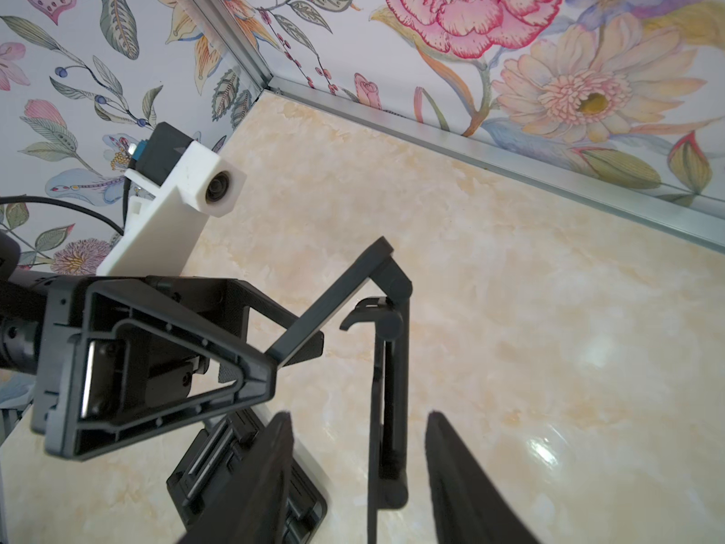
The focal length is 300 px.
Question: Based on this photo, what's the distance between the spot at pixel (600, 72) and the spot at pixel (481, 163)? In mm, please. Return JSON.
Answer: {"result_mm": 127}

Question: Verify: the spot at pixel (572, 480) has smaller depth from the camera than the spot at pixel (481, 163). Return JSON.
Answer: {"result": true}

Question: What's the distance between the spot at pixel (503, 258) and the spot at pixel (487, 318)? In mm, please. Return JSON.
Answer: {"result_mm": 56}

